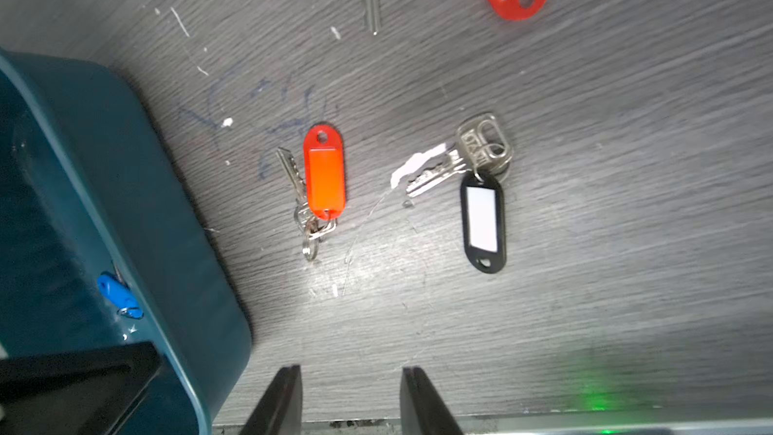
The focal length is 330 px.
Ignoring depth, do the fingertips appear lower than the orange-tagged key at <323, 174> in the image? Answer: Yes.
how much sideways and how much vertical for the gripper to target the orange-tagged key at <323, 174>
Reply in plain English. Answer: For a straight-on approach to the orange-tagged key at <323, 174>, shift the end effector 2.2 centimetres left and 1.6 centimetres up.
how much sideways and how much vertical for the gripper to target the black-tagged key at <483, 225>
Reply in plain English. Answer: For a straight-on approach to the black-tagged key at <483, 225>, shift the end effector 5.8 centimetres right and 0.4 centimetres up.
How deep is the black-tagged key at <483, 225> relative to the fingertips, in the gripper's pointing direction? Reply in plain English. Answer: The black-tagged key at <483, 225> lies ahead of the gripper tips, along the gripper axis, by 7.4 centimetres.
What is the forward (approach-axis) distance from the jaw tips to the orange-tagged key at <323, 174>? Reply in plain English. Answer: For the fingertips to be even with the orange-tagged key at <323, 174>, the arm must advance 10.3 centimetres.
